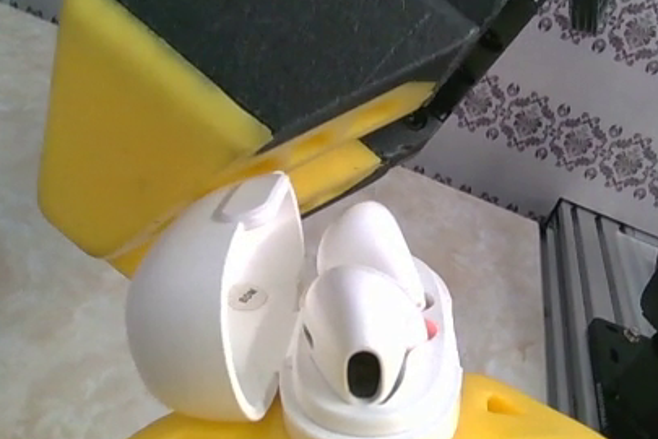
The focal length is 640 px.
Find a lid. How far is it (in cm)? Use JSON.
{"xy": [215, 290], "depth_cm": 6.4}
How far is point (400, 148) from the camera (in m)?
0.154
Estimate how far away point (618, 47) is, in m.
0.652
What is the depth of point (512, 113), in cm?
70.5
